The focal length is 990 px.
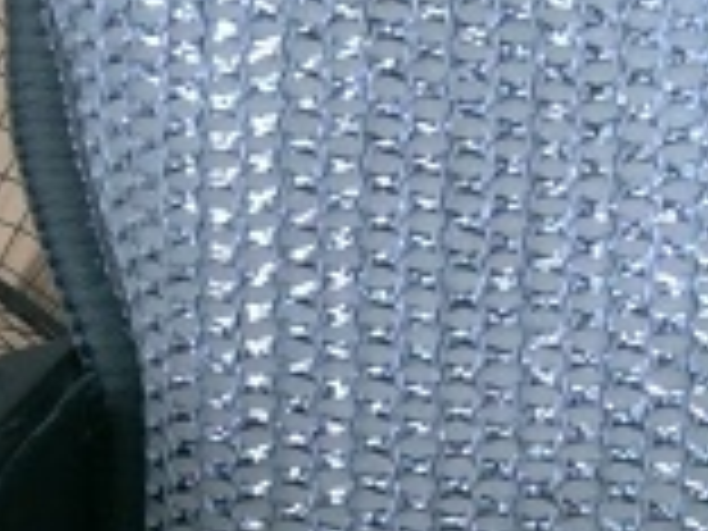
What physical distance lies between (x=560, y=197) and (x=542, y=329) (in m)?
0.011

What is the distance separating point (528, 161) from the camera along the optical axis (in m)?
0.078

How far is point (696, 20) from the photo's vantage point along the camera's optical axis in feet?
0.250

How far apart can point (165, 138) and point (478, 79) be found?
0.025 meters

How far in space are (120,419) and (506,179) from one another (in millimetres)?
38

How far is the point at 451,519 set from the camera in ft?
0.258

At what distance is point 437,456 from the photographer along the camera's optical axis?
79 mm

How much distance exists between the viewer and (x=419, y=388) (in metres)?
0.078

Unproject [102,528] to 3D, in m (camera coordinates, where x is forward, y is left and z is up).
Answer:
(0.084, 0.021, -0.023)

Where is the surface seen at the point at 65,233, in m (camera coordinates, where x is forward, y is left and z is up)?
(0.083, 0.024, 0.002)

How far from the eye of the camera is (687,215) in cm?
7.7

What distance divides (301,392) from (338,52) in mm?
27

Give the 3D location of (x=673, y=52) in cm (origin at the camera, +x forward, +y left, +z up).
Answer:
(7.6, -2.5, 1.7)

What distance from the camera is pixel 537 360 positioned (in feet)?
0.256

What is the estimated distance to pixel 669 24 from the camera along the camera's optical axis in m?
0.076

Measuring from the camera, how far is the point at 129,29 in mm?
79

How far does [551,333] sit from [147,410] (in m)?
0.034
